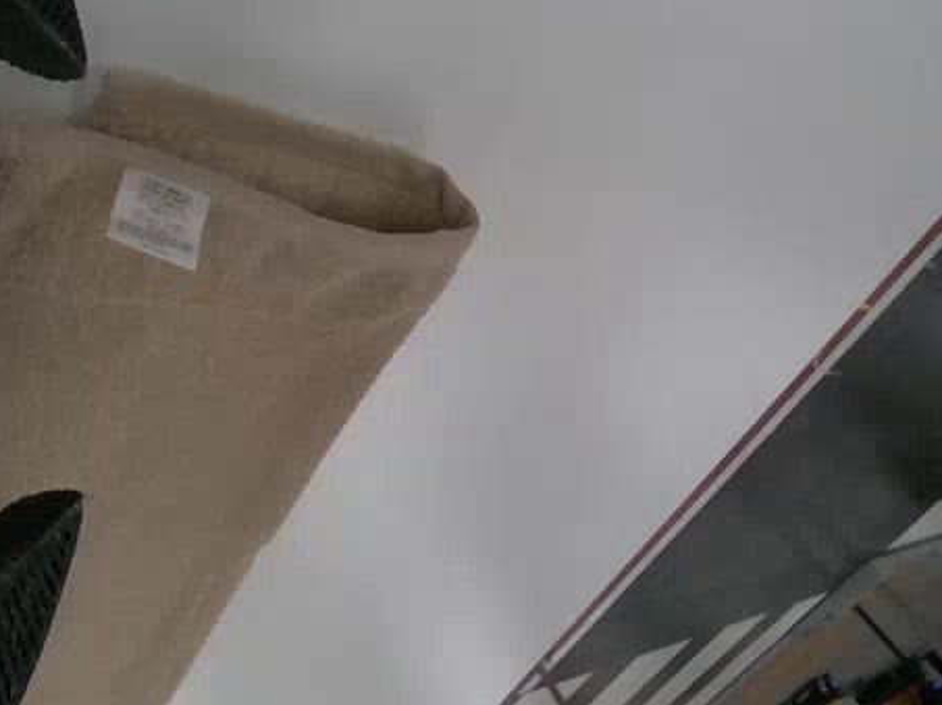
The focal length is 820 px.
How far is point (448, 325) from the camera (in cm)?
38.6
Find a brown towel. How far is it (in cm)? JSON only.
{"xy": [157, 385], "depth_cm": 30.2}
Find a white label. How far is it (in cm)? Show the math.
Location: (157, 217)
Endpoints: (114, 203), (203, 232)
Span in pixels = √((203 − 114)² + (232 − 203)²) = 94 px
True span ≈ 2.9 cm
Depth = focal length × true span / span in pixels = 820 × 2.9 / 94 = 25.3 cm
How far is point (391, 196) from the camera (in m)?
0.295
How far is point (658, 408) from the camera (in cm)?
55.1
